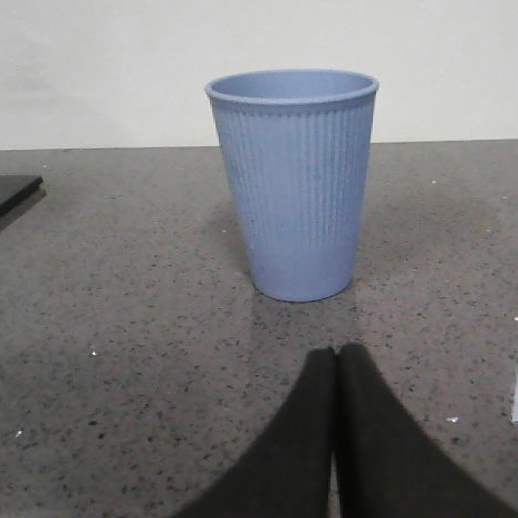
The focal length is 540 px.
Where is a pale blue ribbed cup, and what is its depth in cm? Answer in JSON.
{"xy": [294, 127], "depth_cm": 23.4}
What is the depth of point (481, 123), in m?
0.564
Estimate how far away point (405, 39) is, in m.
0.531
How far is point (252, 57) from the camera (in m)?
0.533
